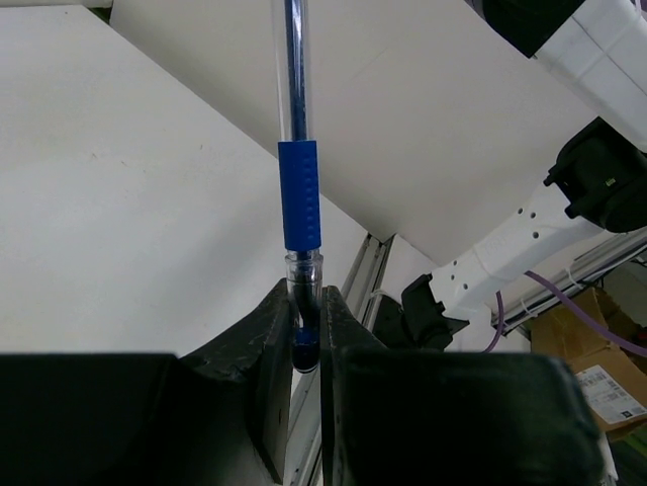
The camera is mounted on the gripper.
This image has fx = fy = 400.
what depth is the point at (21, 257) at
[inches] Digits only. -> 16.0
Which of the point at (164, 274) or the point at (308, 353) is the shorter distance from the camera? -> point at (308, 353)
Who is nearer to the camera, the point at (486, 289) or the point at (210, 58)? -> point at (486, 289)
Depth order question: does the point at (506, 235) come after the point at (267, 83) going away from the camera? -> No.
